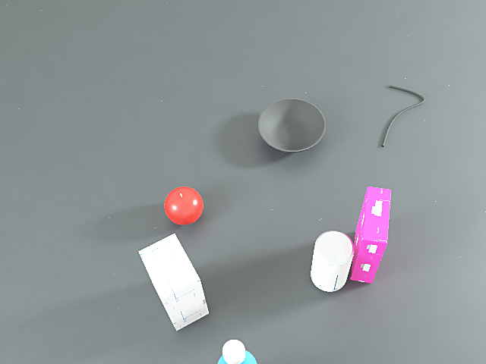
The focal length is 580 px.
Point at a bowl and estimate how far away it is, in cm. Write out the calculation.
Position in the image: (291, 125)
Edge pixels: (258, 125), (325, 125)
Size in pixels = 325 - 258 = 67 px
Real size ~ 14.0 cm
Distance from the camera = focal length * real size / size in pixels = 580 * 14.0 / 67 = 121.2 cm
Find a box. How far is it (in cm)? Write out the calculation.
Position in the image: (175, 281)
Edge pixels: (156, 291), (195, 272)
Size in pixels = sqrt((195 - 156)**2 + (291 - 272)**2) = 43 px
Real size ~ 6.7 cm
Distance from the camera = focal length * real size / size in pixels = 580 * 6.7 / 43 = 90.4 cm
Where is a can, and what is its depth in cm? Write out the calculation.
Position in the image: (332, 260)
Edge pixels: (313, 257), (350, 264)
Size in pixels = sqrt((350 - 313)**2 + (264 - 257)**2) = 38 px
Real size ~ 6.3 cm
Distance from the camera = focal length * real size / size in pixels = 580 * 6.3 / 38 = 96.2 cm
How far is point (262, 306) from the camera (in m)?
1.047
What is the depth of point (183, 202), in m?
1.092
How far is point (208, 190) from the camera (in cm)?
118.3
